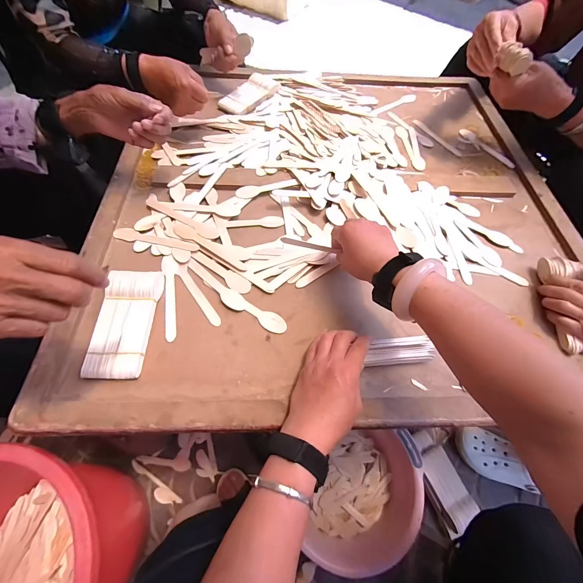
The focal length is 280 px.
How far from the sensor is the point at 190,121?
0.674m

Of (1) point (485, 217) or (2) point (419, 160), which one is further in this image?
(2) point (419, 160)

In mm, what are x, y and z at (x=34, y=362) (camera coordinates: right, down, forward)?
(-339, 93, 372)

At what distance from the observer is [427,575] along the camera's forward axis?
62.3cm

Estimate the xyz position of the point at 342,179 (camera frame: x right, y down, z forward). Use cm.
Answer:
(10.2, -22.5, 56.5)

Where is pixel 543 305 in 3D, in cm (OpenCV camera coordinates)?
(41.0, 2.3, 45.9)

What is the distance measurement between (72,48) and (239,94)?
1.097ft

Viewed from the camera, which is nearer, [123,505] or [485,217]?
[485,217]

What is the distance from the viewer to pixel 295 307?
1.464 feet

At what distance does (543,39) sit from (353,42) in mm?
1613

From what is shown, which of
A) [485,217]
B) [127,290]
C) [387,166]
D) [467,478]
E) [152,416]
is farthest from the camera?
[467,478]

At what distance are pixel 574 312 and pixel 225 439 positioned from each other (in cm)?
77.9

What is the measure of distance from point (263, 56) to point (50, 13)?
1.716m

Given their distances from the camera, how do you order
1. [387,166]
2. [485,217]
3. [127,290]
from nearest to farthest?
[127,290] → [485,217] → [387,166]

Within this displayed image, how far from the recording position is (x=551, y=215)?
1.846 ft

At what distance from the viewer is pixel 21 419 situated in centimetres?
33.8

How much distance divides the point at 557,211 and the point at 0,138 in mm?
1022

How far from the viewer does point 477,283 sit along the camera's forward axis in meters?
0.483

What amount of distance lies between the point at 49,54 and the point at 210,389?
80.0cm

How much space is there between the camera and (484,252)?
1.677ft

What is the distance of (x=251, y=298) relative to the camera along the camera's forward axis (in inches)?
17.62

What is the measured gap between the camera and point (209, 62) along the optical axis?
68.1 cm

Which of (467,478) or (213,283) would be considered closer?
(213,283)
